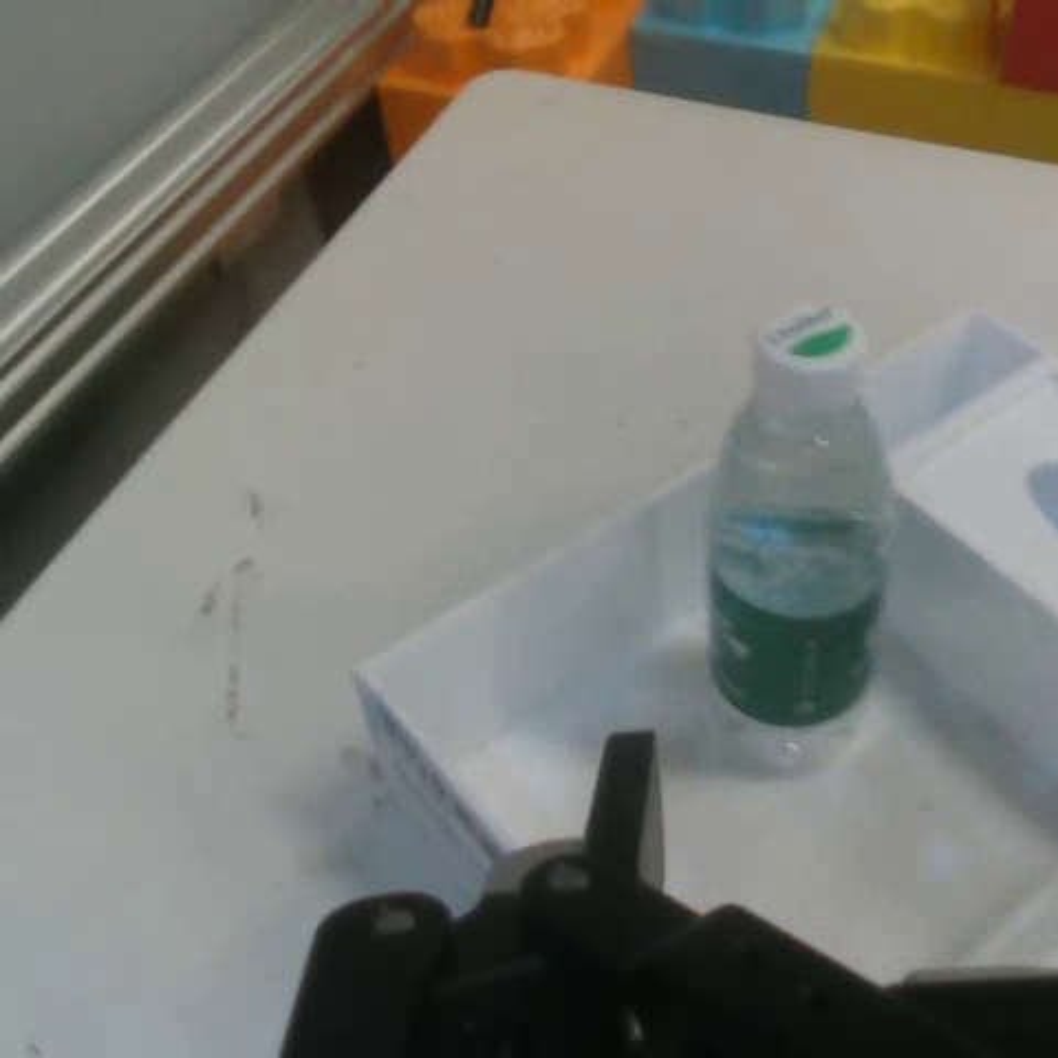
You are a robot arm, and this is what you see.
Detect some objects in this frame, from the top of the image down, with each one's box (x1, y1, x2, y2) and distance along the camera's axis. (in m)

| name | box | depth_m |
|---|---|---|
| blue toy block | [630, 0, 831, 119] | 1.087 |
| orange toy block | [377, 0, 641, 161] | 1.056 |
| plastic water bottle | [710, 306, 893, 771] | 0.403 |

